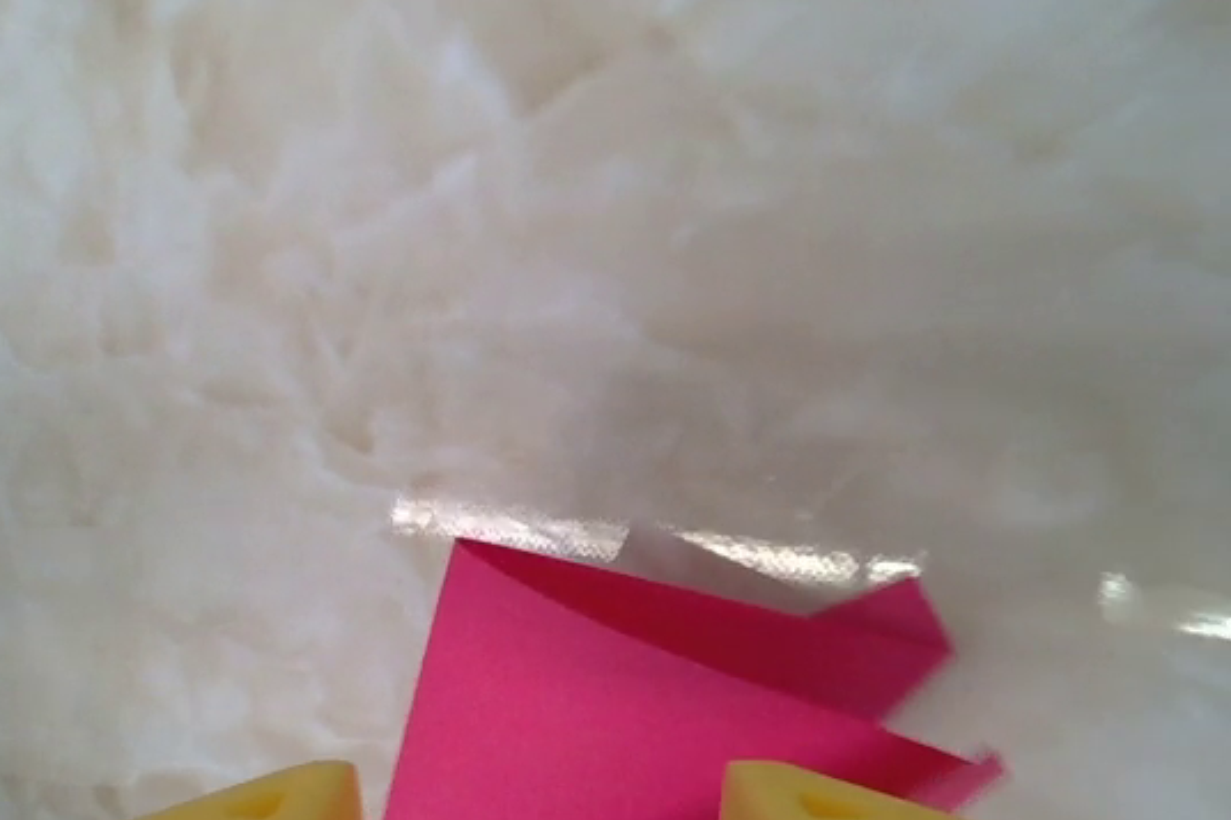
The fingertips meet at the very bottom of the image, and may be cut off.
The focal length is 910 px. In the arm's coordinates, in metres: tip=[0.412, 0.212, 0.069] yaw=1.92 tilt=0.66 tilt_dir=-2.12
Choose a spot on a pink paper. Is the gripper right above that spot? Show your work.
Pink paper: at (591, 699)
Spot straight below the gripper: (687, 706)
Offset right in the image ≈ -0.017 m
Offset up in the image ≈ -0.001 m
Image right, in the arm's axes = (cos(yaw), sin(yaw)) = (cos(1.92), sin(1.92)) = (-0.342, 0.940)
Image up, in the arm's axes = (-sin(yaw), cos(yaw)) = (-0.940, -0.342)
Move = offset right × image right + offset up × image up = -0.017 × (-0.342, 0.940) + (-0.001) × (-0.940, -0.342) = (0.007, -0.016) m
Target = tip + move = (0.412, 0.212) + (0.007, -0.016) = (0.419, 0.196) m
Distance to move = √(0.007² + (-0.016)²) = 0.017 m
Lined up (within 0.02 m)? 0.017 < 0.02, so yes
